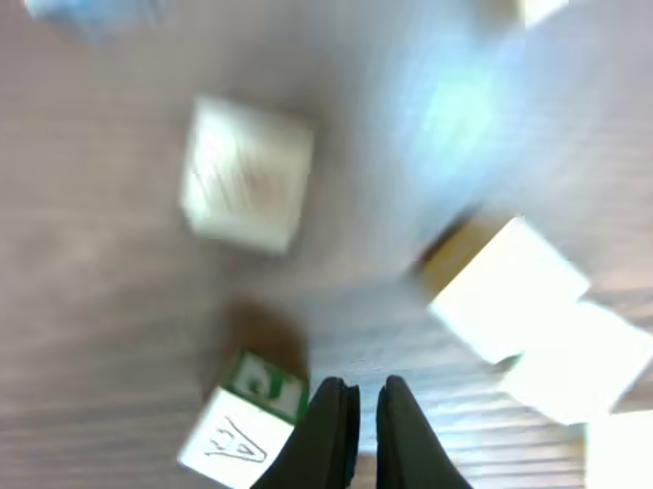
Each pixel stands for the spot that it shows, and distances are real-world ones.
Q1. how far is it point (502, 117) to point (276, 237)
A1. 0.086m.

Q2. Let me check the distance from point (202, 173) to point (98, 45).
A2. 0.065m.

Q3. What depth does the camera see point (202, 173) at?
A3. 0.125m.

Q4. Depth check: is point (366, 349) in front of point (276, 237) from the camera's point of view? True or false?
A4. False.

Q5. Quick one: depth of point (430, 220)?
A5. 0.155m.

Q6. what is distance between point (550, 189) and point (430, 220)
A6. 0.043m.

